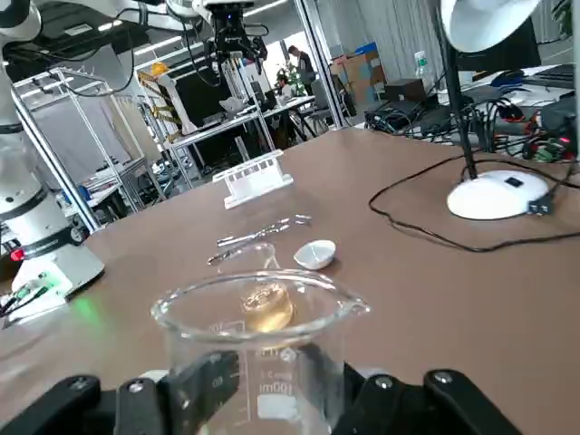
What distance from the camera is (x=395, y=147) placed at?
100.9 cm

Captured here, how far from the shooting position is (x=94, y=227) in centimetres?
148.4

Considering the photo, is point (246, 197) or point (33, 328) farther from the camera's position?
point (246, 197)

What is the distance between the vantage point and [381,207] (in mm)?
680

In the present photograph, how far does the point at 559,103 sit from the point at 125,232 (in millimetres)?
1289

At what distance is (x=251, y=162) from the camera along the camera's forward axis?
3.425ft

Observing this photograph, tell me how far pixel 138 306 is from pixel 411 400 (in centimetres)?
66.0

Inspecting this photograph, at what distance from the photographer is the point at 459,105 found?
54.7 centimetres

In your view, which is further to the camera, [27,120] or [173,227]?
[27,120]

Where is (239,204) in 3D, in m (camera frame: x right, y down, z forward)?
(-0.154, -0.044, 1.051)

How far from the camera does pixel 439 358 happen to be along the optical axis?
335 millimetres

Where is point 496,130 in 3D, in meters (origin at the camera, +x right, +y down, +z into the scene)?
(0.487, -0.210, 0.828)

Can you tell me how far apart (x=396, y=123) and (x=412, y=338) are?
0.957m

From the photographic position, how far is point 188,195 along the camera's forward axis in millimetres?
1441

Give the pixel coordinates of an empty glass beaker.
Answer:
[257, 349]

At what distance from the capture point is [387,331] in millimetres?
391

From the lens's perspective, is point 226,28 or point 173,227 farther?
point 173,227

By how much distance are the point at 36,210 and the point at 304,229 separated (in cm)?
61.4
